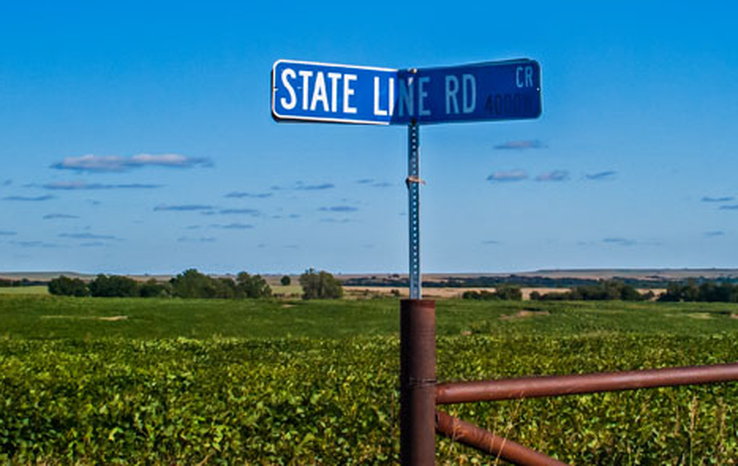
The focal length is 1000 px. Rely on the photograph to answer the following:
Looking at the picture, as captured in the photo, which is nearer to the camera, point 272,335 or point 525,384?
point 525,384

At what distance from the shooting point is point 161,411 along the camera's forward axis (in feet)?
28.4

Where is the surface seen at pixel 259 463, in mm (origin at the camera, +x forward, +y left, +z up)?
(8201, 856, -1836)

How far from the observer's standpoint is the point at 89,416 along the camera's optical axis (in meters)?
8.54

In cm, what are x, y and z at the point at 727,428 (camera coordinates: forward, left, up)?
(818, -300, -164)

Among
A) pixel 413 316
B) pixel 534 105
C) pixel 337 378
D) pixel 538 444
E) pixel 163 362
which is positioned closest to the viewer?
pixel 413 316

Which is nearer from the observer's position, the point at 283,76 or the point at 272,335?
the point at 283,76

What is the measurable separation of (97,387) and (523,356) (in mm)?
6889

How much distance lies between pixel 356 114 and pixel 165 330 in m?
25.1

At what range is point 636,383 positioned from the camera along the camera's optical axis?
3.72 metres

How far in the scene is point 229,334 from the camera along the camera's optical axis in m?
28.5

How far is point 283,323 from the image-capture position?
33408 mm

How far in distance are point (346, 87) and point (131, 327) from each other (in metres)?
26.7

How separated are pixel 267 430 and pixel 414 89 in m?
3.87

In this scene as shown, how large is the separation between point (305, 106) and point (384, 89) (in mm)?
497

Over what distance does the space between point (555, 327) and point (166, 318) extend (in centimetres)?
1290

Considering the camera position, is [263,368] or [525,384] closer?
[525,384]

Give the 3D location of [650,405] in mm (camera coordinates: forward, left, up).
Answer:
(8713, -2488, -1529)

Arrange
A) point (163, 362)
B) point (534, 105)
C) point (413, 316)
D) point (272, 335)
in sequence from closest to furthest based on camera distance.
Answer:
point (413, 316) → point (534, 105) → point (163, 362) → point (272, 335)

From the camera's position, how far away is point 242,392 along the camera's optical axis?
9669 millimetres

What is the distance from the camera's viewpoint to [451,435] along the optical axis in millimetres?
3547

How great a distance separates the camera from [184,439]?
833cm

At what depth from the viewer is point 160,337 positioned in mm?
26439
